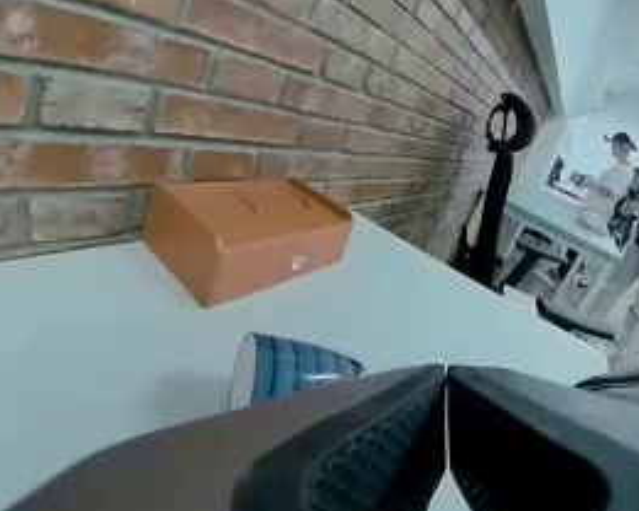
Q1. How far is the spot at pixel column 588, row 249 from me, looking through this camera?
(a) 297.4cm
(b) 144.3cm
A1. (b) 144.3cm

Q2. Which object, the spot at pixel column 438, row 271 or the spot at pixel column 337, row 288, has more distance to the camera?
(a) the spot at pixel column 438, row 271
(b) the spot at pixel column 337, row 288
A2. (a) the spot at pixel column 438, row 271

Q3. In this picture, how far from the camera is the spot at pixel column 261, row 23?
(a) 19.0cm
(b) 40.8cm
A3. (b) 40.8cm

Q4. The spot at pixel column 591, row 133 vs the spot at pixel column 362, row 394, which is nearer the lens?
(a) the spot at pixel column 591, row 133
(b) the spot at pixel column 362, row 394
A4. (b) the spot at pixel column 362, row 394

